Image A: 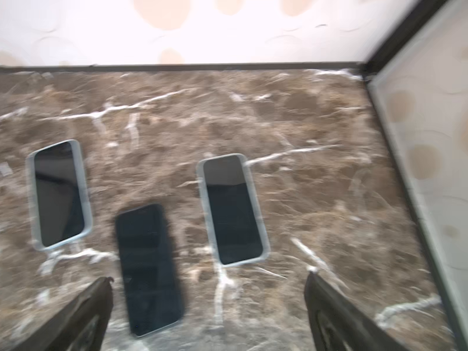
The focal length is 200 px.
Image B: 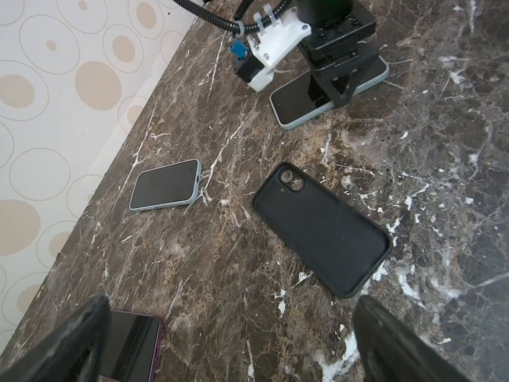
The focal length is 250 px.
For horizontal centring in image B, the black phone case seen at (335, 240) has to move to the left.
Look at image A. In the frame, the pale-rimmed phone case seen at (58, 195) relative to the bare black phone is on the left.
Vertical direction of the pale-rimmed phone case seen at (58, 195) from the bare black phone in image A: up
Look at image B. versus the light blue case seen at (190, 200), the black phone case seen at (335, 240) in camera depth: closer
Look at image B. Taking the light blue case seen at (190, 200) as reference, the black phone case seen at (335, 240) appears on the right side in the photo.
